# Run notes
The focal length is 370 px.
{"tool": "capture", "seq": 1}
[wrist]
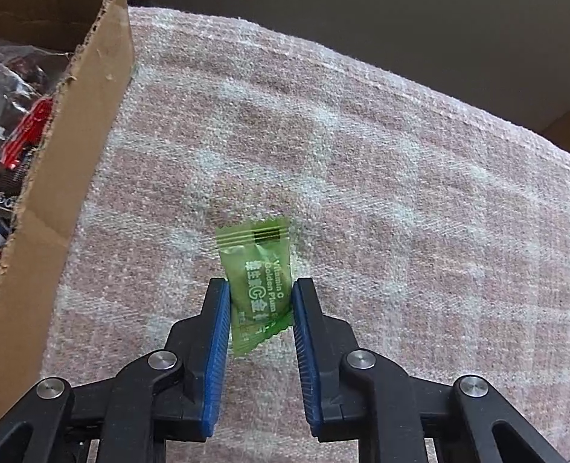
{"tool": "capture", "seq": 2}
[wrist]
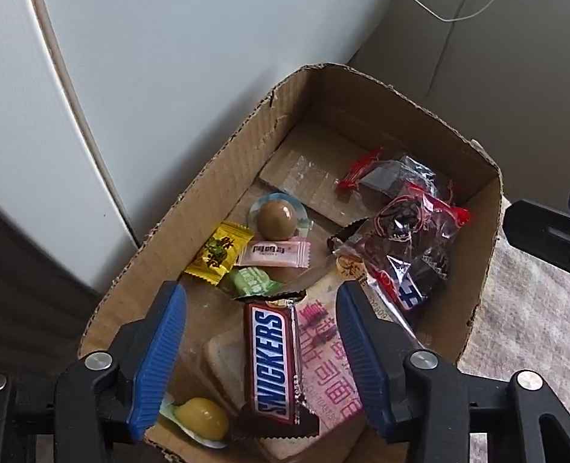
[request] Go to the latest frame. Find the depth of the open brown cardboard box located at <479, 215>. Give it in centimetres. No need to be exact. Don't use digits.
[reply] twenty-five centimetres
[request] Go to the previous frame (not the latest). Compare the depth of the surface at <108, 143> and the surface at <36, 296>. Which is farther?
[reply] the surface at <108, 143>
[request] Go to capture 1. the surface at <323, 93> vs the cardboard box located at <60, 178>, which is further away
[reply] the surface at <323, 93>
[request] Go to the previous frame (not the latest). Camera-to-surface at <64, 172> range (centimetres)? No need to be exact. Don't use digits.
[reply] eleven centimetres
